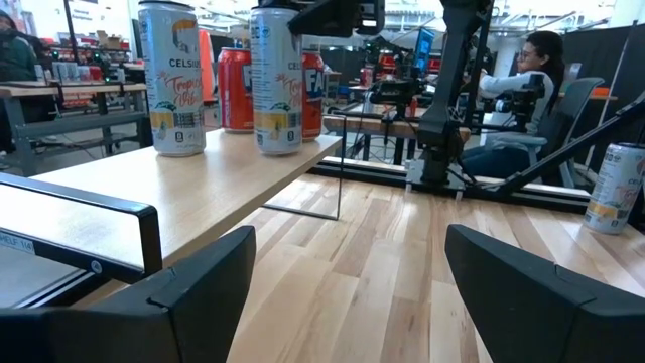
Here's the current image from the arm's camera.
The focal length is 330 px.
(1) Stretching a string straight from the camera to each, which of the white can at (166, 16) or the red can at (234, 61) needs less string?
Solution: the white can
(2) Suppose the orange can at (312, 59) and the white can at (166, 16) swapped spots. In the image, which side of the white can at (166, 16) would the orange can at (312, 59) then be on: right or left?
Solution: left
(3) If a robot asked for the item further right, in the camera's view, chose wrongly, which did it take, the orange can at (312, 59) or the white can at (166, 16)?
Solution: the white can
